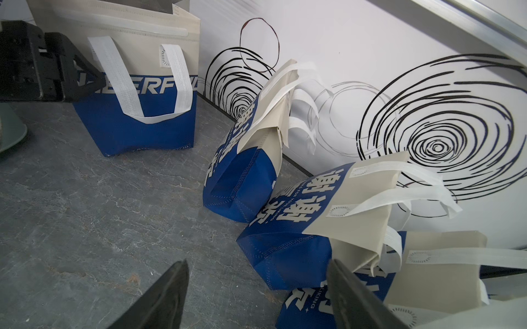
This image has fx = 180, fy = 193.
Q: How should I move, left or right, to get my gripper in line with the bag at (143,45)? Answer in JSON.
A: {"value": "left"}
Q: Where does the white handle at (103,45) sit laterally compared with the fingertips (millimeters)? Answer in JSON. Positive means right.
A: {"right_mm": -204}
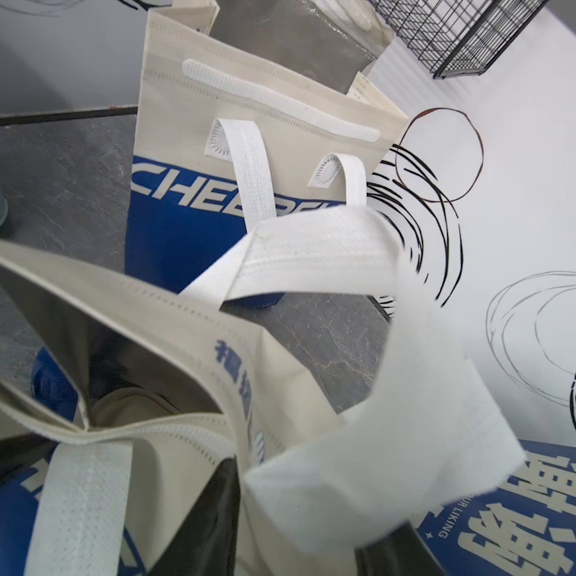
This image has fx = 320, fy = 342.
Q: How should I move, left or right, to get my gripper in line with the white fastening strip at (226,82)? Answer in JSON.
A: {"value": "left"}
